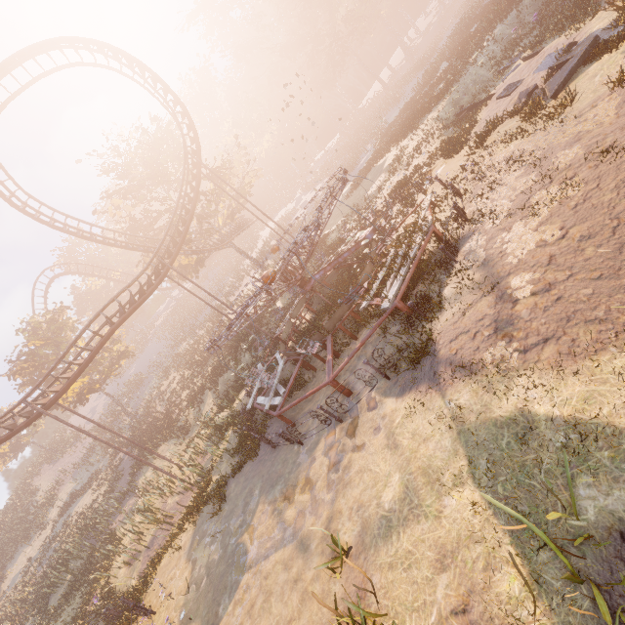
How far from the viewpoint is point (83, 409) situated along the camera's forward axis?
60156 millimetres

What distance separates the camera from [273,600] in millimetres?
7137

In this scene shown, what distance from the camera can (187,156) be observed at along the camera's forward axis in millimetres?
23750

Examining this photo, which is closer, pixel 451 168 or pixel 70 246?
pixel 451 168

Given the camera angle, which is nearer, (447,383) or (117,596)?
(447,383)

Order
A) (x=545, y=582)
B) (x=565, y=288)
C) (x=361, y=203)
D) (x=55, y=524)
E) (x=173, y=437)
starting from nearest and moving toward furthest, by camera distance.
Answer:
1. (x=545, y=582)
2. (x=565, y=288)
3. (x=361, y=203)
4. (x=173, y=437)
5. (x=55, y=524)

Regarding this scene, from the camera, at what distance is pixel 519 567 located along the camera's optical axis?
395 cm

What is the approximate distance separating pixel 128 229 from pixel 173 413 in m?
19.7

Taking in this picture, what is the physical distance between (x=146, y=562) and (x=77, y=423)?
53.9 m

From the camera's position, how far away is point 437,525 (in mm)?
5105

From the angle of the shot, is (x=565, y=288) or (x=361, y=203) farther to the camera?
(x=361, y=203)

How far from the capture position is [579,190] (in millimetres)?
6906

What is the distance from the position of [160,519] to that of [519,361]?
65.4 ft

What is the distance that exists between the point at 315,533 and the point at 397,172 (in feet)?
69.4

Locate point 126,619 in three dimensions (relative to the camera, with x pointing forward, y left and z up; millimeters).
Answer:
(13039, 7762, -12815)

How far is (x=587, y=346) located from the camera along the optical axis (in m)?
4.89

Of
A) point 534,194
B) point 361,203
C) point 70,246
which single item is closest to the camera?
point 534,194

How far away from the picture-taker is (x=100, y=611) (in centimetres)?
1611

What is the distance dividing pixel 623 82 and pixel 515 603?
1240cm

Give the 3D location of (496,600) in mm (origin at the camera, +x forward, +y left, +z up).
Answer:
(3938, -2319, -3624)

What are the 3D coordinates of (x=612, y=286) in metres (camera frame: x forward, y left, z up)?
(5.21, -5.01, 0.43)

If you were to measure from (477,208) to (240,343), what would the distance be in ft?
67.7

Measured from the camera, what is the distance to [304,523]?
26.3 ft
